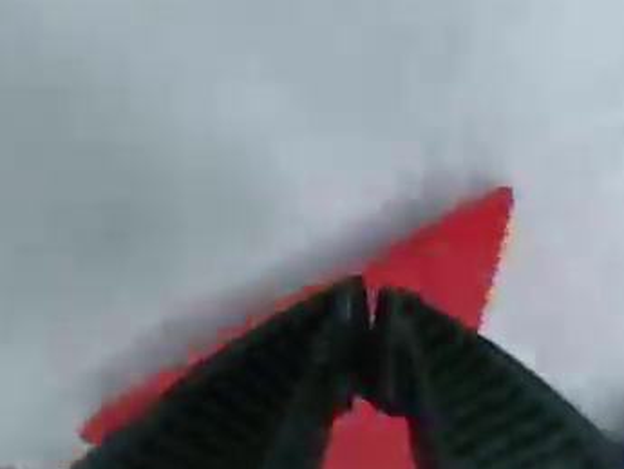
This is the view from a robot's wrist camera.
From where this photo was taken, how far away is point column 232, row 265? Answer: 15.7cm.
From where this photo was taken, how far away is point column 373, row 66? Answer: 13.7cm.
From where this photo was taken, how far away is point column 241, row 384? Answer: 10.5cm.
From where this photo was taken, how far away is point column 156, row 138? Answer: 14.8cm.
